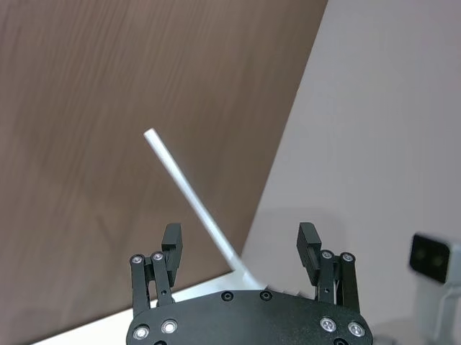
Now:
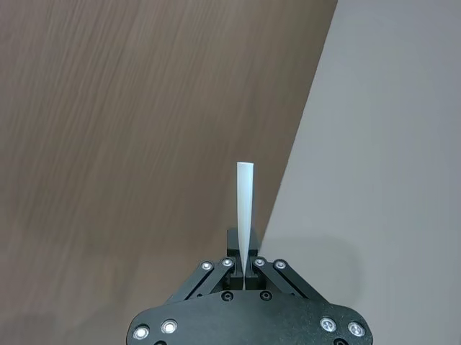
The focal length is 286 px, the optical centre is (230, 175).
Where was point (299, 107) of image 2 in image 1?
[293, 86]
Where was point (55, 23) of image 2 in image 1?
out of view
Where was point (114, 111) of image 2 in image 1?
[116, 71]
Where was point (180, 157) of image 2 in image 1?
[175, 121]
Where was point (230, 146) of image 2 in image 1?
[223, 116]
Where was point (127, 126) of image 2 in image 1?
[127, 86]
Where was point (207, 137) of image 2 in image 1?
[201, 105]
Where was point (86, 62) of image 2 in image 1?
[92, 25]
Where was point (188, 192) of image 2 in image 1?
[182, 154]
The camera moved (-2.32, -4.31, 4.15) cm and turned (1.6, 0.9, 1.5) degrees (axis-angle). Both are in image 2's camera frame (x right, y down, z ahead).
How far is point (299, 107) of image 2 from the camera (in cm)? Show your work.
In image 1: (293, 86)
Lens distortion: small
With the camera's turn undone = (293, 86) rotated by (-1.6, -0.9, -1.5) degrees = (286, 93)
Disparity in y = 93 − 107 = -14 px
Pixels from centre = 93 − 175 = -82 px
Depth = (focal length × move down − pixels from centre × move ahead) ÷ disparity = (286 × (-4.31) − (-82) × 4.15) ÷ (-14) = (-1232.66 − (-340.3)) ÷ (-14) = -892.36 ÷ (-14) = 63.7 cm
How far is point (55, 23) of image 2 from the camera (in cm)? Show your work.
In image 1: out of view, so can't triangulate
Estimated depth ≈ 22.3 cm
